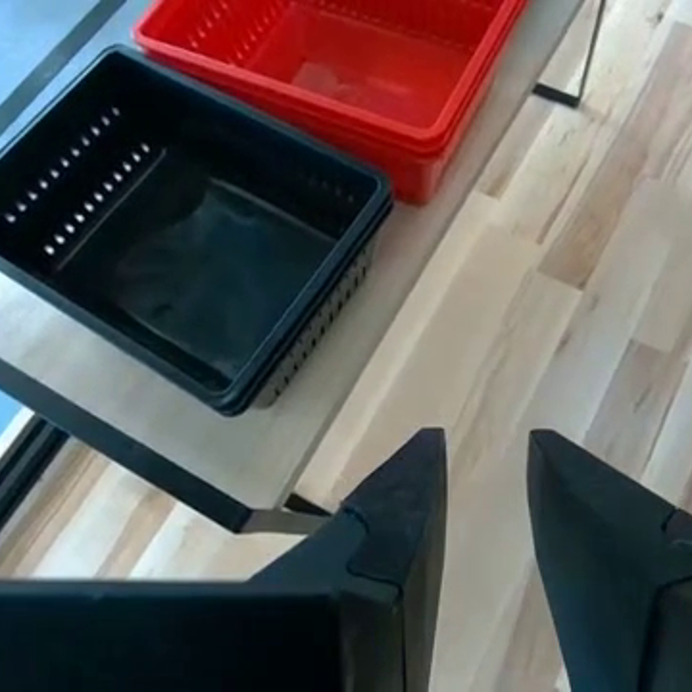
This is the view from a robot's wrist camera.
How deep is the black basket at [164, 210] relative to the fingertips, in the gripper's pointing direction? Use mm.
around 216 mm
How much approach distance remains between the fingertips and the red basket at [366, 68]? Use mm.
around 283 mm
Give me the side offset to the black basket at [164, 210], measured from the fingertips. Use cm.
14.8 cm left
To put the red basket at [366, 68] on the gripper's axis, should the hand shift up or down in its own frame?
up
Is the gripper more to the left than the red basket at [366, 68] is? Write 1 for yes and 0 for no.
0
